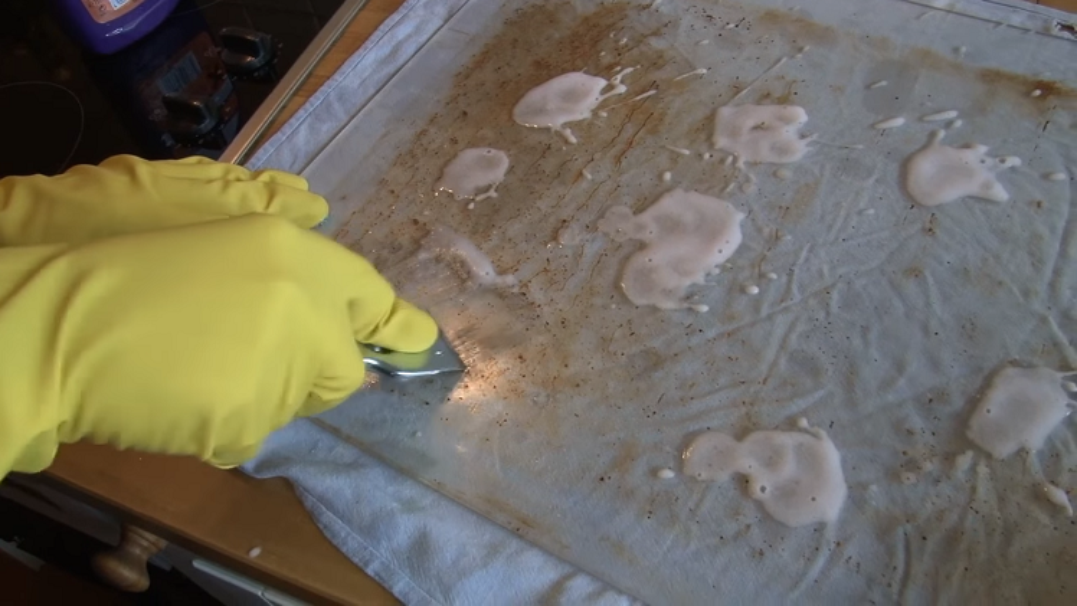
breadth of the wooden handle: 3 centimeters
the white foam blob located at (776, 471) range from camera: 53 centimeters
